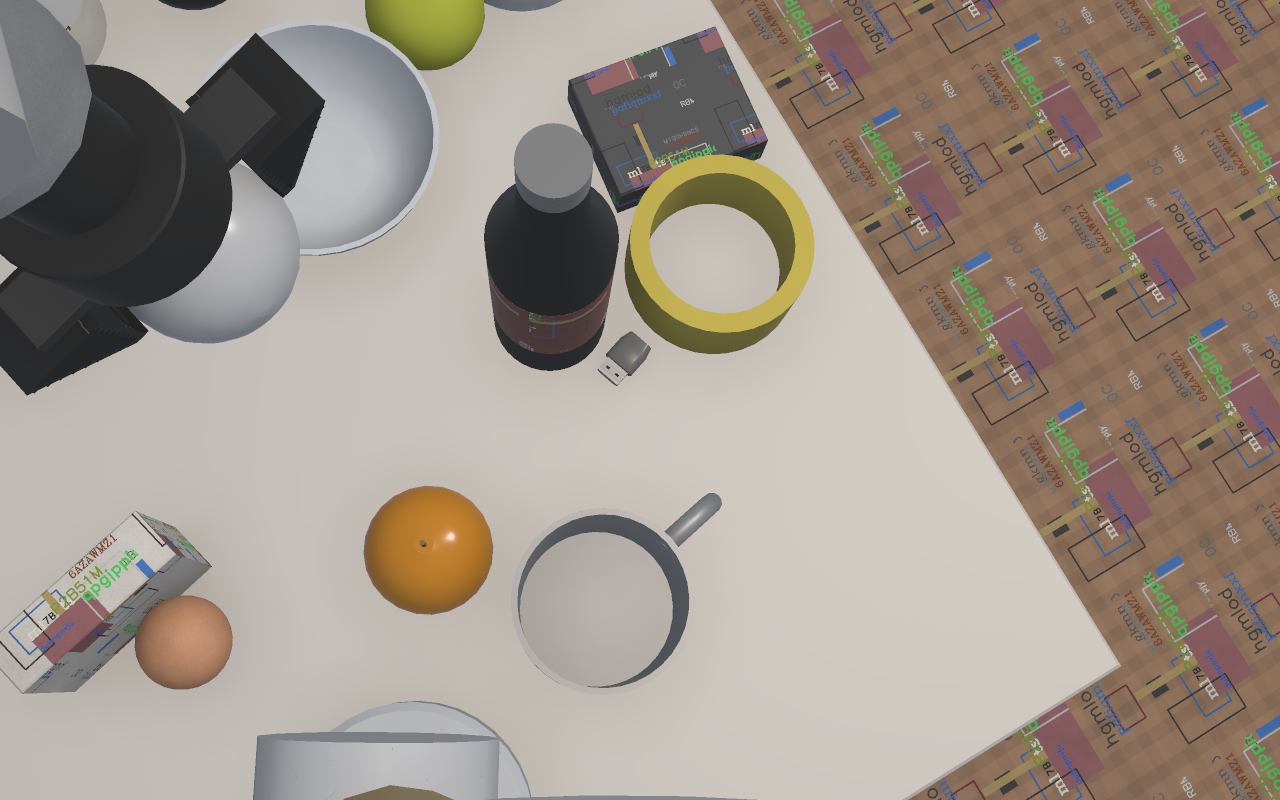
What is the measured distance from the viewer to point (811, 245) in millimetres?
710

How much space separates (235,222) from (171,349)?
287mm

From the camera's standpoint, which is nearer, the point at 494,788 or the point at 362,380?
the point at 494,788

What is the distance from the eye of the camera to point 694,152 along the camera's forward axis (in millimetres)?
737

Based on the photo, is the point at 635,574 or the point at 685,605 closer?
the point at 685,605

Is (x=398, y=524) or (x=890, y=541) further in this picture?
(x=890, y=541)

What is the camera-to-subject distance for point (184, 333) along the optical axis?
47.5 cm

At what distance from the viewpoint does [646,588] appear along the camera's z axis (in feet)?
2.34

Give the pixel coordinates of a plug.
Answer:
(624, 358)

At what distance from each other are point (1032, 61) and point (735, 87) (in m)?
1.12

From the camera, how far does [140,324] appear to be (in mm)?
479

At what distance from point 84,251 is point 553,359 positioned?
33.4 cm

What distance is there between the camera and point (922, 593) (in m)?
0.73

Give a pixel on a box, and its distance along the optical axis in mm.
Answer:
(664,113), 740 mm

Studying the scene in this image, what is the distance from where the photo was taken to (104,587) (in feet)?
2.06

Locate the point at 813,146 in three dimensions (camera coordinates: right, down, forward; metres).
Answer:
(0.215, -0.315, 1.697)

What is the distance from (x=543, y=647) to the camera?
2.308ft

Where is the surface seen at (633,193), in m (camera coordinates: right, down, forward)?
(-0.003, -0.111, 0.734)

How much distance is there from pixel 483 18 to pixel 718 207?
6.45 inches
